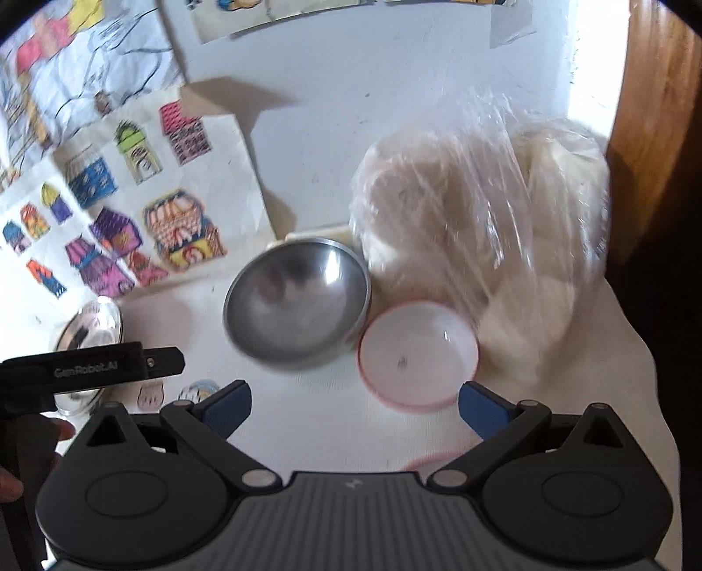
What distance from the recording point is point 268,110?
9.11 inches

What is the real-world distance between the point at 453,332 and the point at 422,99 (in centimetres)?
20.4

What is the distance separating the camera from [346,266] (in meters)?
0.268

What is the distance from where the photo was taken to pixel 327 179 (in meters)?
0.298

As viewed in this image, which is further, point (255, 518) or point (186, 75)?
point (186, 75)

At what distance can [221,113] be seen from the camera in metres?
0.215

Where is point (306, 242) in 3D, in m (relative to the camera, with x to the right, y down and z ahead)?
(-0.044, -0.054, 0.285)

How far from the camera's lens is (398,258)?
0.236 m

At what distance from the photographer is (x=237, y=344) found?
0.243 meters

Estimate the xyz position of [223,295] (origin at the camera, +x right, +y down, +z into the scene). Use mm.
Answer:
(-144, -9, 334)

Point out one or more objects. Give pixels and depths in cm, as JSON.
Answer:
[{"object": "white printed table cover", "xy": [306, 421], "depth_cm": 24.8}, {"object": "deep round stainless-steel bowl", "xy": [298, 302], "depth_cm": 28.0}]

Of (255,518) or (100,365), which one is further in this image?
(100,365)

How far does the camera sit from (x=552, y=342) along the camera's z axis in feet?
0.566

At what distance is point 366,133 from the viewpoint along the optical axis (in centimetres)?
26.5

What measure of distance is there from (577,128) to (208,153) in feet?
1.022

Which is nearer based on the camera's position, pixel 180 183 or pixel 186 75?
pixel 186 75

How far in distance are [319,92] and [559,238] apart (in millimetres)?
213

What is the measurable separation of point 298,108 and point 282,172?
2.63 inches
